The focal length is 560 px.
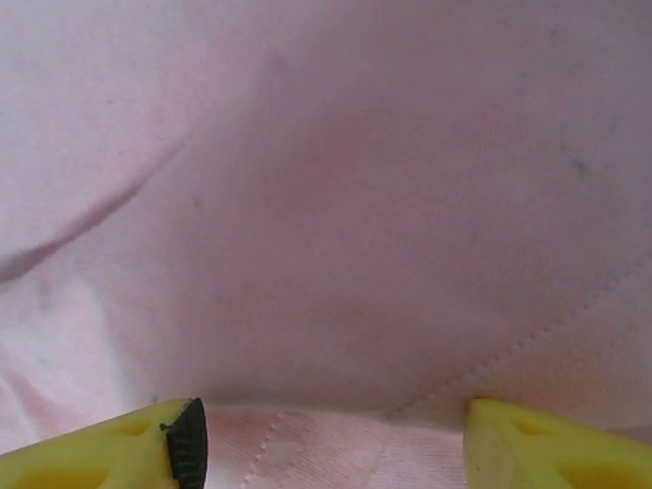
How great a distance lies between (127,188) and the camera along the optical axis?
0.442 ft

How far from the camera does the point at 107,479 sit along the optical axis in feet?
0.22

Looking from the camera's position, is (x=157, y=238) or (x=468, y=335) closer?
(x=468, y=335)

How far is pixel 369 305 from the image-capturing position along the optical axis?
0.388 feet

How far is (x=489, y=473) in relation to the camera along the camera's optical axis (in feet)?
0.27

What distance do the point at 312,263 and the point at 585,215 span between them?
5.5 cm

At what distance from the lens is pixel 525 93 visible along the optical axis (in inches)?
4.05

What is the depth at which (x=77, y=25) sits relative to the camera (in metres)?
0.13

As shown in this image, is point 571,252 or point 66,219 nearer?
point 571,252

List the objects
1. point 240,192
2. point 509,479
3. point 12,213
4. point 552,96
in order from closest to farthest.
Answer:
point 509,479, point 552,96, point 240,192, point 12,213

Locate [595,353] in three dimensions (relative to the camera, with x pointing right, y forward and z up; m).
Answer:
(0.050, 0.105, -0.020)

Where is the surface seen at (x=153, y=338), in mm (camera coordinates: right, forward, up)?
(-42, 137, -23)

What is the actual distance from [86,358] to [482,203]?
105 millimetres

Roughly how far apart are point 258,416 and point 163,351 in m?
0.03

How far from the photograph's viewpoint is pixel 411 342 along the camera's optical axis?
0.382ft

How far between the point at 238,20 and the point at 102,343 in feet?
0.28

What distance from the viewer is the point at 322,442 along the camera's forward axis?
0.13 meters

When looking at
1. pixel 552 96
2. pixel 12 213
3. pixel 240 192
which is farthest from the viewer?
pixel 12 213

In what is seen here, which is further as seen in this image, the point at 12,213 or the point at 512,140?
the point at 12,213

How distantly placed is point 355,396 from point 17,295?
0.311 feet

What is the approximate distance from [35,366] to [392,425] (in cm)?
9.7

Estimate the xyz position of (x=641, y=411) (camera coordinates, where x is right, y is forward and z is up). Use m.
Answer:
(0.058, 0.104, -0.031)

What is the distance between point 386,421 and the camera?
120 millimetres
